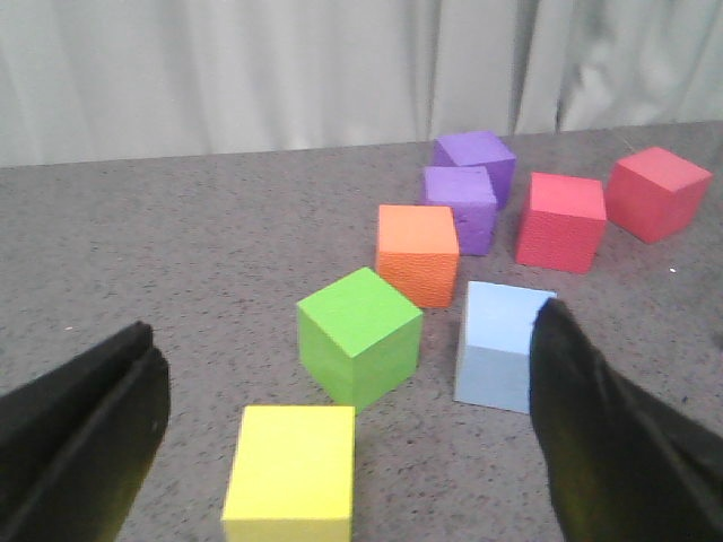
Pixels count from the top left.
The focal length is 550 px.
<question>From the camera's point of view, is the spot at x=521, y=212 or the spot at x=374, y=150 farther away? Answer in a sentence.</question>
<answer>Of the spot at x=374, y=150 and the spot at x=521, y=212, the more distant from the viewpoint is the spot at x=374, y=150.</answer>
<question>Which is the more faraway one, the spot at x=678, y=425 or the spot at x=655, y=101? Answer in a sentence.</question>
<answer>Ranking the spot at x=678, y=425 and the spot at x=655, y=101 by depth, the farther comes out as the spot at x=655, y=101.</answer>
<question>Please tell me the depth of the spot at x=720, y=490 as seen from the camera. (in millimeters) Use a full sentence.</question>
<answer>The distance between the camera and the spot at x=720, y=490 comes out to 63 mm.</answer>
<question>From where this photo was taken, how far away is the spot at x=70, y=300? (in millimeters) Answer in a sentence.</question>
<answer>In camera coordinates, the spot at x=70, y=300 has a depth of 454 mm.</answer>
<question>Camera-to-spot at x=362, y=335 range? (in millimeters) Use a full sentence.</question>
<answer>The distance between the camera and the spot at x=362, y=335 comes out to 345 mm.</answer>
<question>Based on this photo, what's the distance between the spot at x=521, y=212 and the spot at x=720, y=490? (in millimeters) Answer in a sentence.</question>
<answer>The spot at x=521, y=212 and the spot at x=720, y=490 sit about 514 mm from each other.</answer>
